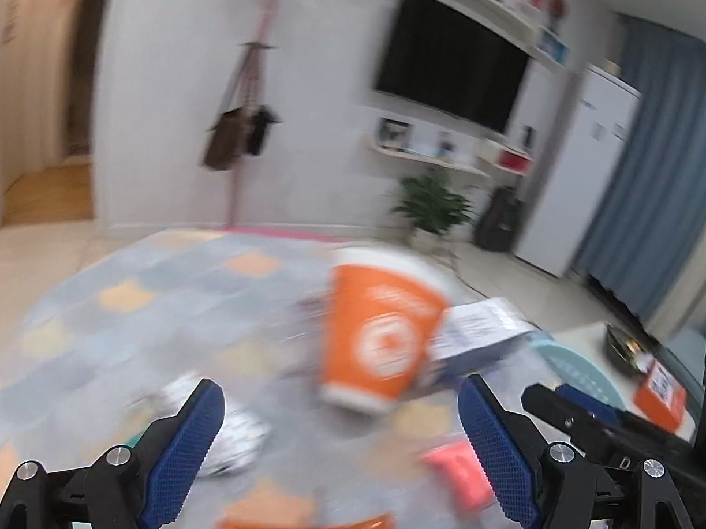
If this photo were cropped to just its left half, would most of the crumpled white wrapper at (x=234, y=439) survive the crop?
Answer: yes
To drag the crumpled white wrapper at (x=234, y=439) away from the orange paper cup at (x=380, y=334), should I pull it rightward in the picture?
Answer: no
